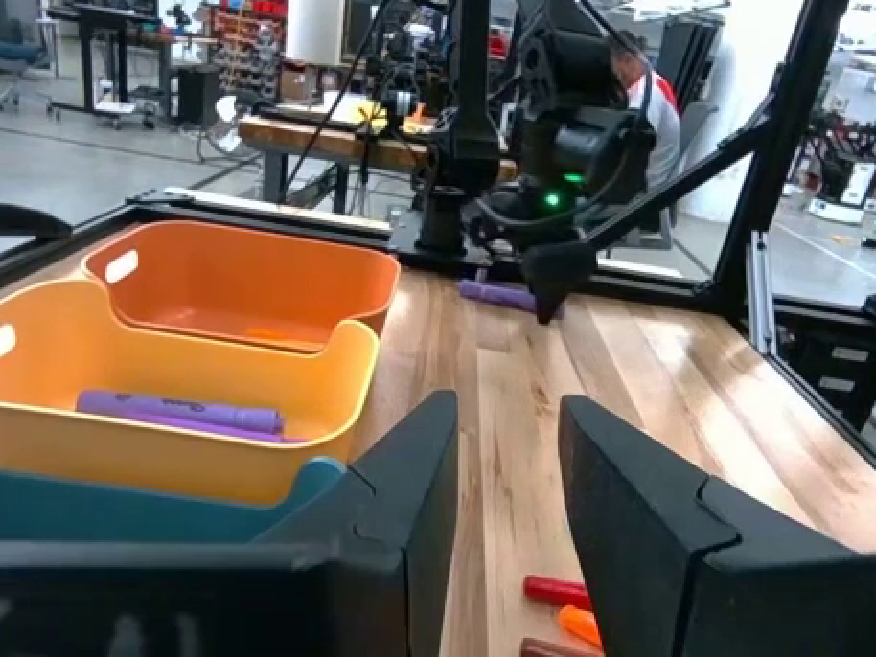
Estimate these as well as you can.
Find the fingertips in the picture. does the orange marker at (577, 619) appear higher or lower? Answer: Lower
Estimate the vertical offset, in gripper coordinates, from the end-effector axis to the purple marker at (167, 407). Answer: Down 12 cm
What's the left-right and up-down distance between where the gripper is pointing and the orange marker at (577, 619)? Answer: Right 4 cm, down 19 cm
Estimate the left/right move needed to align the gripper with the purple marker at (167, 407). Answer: Left 18 cm
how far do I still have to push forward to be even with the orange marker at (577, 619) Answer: Approximately 14 cm
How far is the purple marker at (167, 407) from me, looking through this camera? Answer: Approximately 36 cm
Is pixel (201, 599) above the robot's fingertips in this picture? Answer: No
